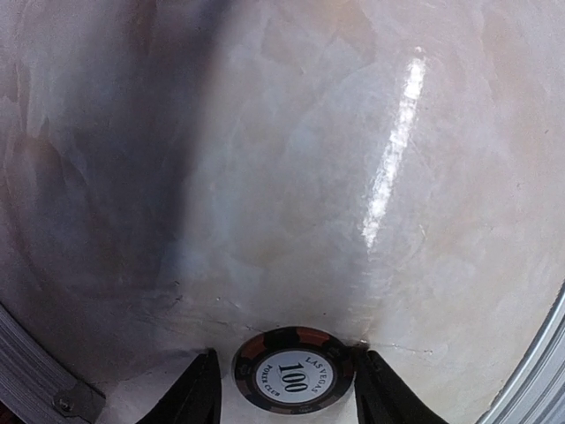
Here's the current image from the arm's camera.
What is the fingertip distance to the chip at (291,370)? Answer in a sentence.

The chip at (291,370) is located 3 millimeters from the end effector's fingertips.

